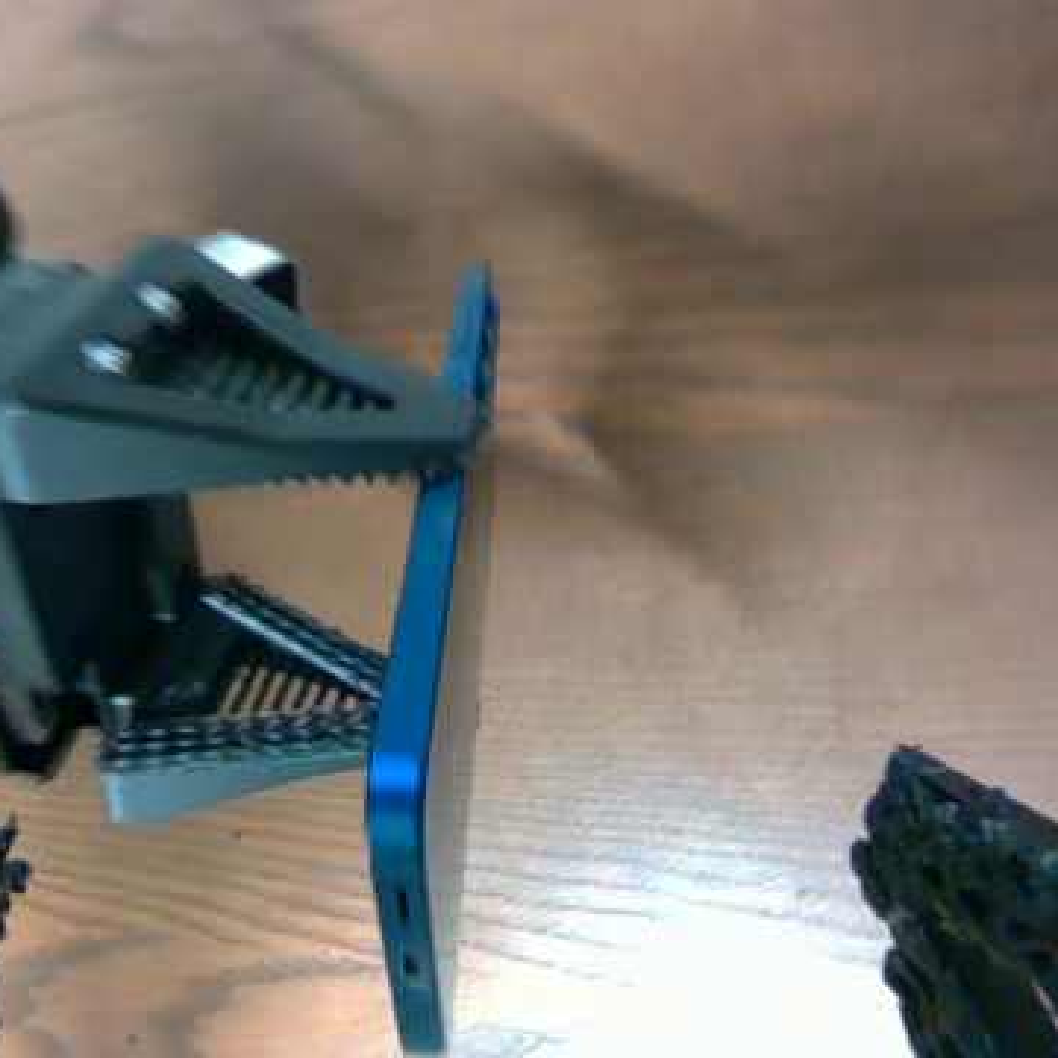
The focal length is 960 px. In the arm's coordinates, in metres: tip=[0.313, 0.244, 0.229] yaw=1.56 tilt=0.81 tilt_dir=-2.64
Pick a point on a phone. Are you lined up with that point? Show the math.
Phone: pixel (415, 774)
Where the gripper would land, going straight down: (741, 804)
Offset right in the image: about -0.008 m
Offset up in the image: about 0.009 m
Image right, in the arm's axes = (cos(yaw), sin(yaw)) = (cos(1.56), sin(1.56)) = (0.011, 1.000)
Image up, in the arm's axes = (-sin(yaw), cos(yaw)) = (-1.000, 0.011)
Move = offset right * image right + offset up * image up = -0.008 * (0.011, 1.000) + 0.009 * (-1.000, 0.011) = (-0.009, -0.008) m
Goal = tip + move = (0.313, 0.244) + (-0.009, -0.008) = (0.304, 0.236) m
Length of the move = sqrt((-0.009)^2 + (-0.008)^2) = 0.012 m
Lined up (within 0.02 m)? 0.012 < 0.02, so yes
